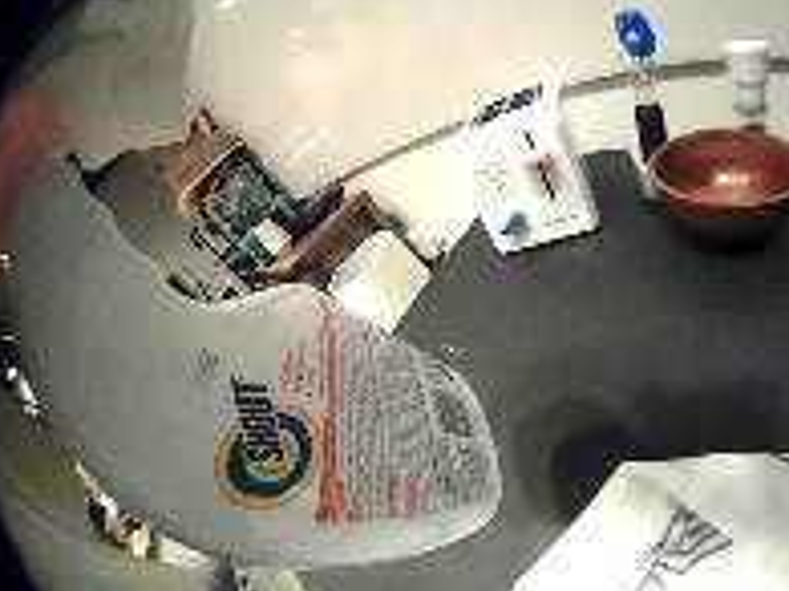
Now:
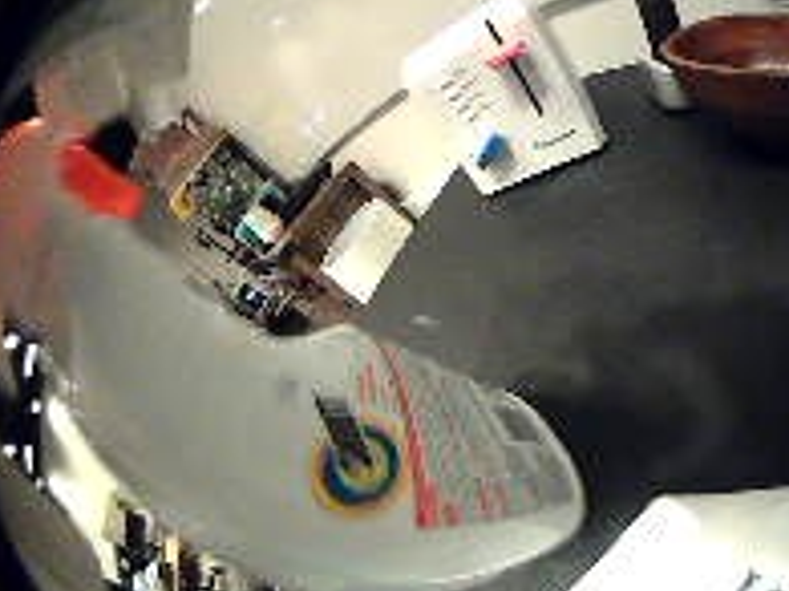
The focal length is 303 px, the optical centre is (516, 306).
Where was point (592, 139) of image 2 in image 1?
[590, 223]
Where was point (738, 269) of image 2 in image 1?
[681, 332]
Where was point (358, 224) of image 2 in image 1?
[366, 253]
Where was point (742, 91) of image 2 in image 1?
[698, 212]
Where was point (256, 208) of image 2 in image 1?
[267, 221]
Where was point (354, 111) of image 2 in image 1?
[368, 139]
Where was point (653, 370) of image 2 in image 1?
[620, 394]
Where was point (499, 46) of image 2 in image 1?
[531, 150]
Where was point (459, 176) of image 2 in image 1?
[476, 229]
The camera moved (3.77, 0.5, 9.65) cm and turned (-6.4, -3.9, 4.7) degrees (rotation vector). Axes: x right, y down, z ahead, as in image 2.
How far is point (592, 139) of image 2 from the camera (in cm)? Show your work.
Match in image 1: (590, 223)
Lens distortion: too large to triangulate
Depth by eye ≈ 28.7 cm
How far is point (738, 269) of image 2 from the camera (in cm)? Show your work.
Match in image 1: (681, 332)
Lens distortion: too large to triangulate
Depth by eye ≈ 17.0 cm
